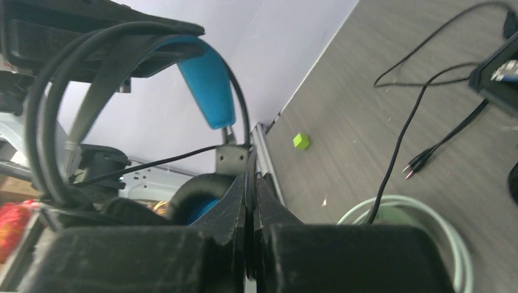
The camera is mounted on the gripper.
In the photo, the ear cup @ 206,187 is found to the left of the gripper.
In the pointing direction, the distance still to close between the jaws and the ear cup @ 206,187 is 0.055 m.
